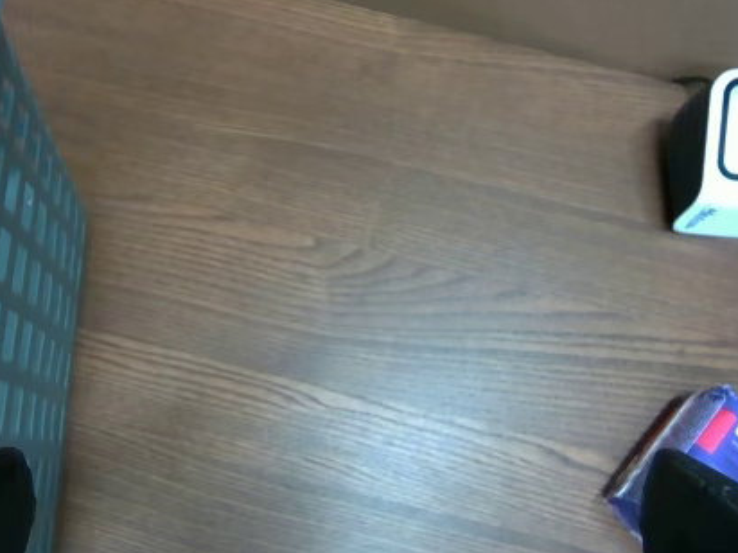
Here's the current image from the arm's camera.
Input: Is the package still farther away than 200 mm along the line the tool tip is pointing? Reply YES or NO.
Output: YES
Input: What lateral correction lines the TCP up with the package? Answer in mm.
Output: right 282
